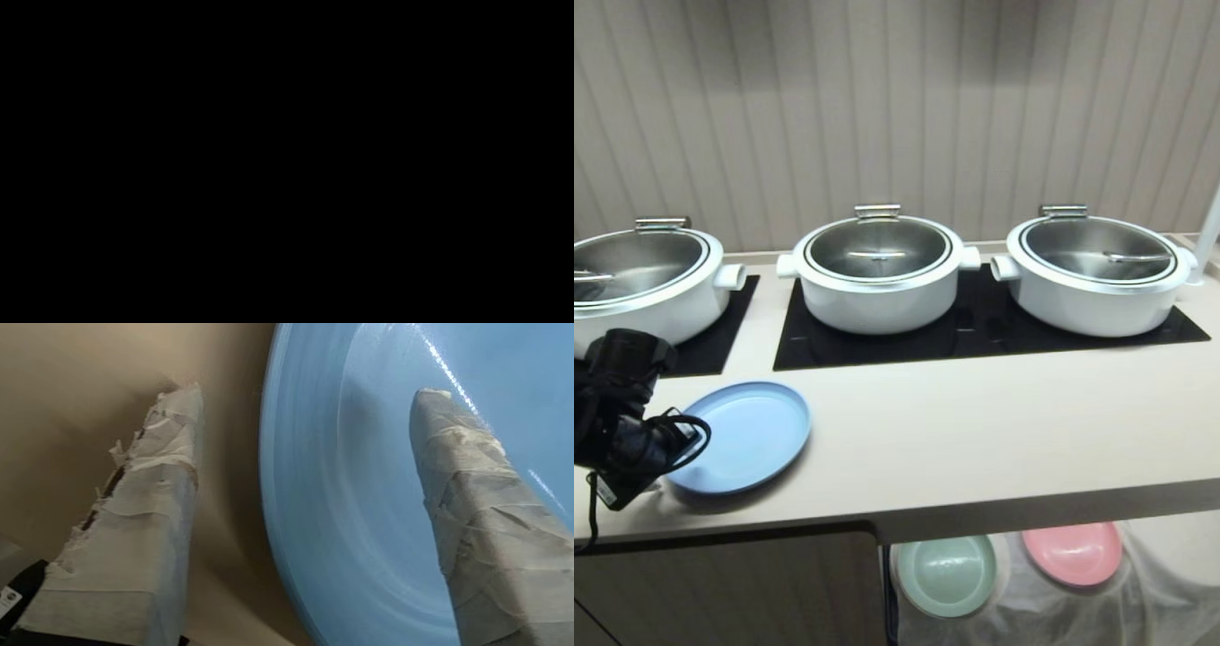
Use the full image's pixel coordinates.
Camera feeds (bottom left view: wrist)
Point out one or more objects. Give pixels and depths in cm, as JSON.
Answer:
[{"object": "plate", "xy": [560, 339], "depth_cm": 17.1}]

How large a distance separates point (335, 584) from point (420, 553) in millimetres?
34

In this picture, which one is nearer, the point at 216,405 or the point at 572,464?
the point at 216,405

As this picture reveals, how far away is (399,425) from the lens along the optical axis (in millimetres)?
154

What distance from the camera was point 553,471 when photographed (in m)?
0.192

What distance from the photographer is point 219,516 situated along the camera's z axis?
0.153 metres

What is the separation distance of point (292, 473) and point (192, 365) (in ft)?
0.117

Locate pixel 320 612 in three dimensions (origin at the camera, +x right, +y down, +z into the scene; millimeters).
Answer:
(9, 33, 146)

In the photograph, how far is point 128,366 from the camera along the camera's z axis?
12.3 centimetres

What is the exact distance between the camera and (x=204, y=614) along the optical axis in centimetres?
16.9

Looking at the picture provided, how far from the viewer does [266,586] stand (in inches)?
6.58

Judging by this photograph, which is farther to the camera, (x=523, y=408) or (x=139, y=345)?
(x=523, y=408)

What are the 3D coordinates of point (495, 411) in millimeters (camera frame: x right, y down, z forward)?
(66, -24, 173)

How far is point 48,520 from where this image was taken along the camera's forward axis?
0.430 ft

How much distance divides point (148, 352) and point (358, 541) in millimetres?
77

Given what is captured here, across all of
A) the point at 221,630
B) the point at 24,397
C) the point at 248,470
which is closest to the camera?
the point at 24,397

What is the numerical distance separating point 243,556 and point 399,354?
7.3 cm

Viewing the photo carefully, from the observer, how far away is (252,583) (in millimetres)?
166
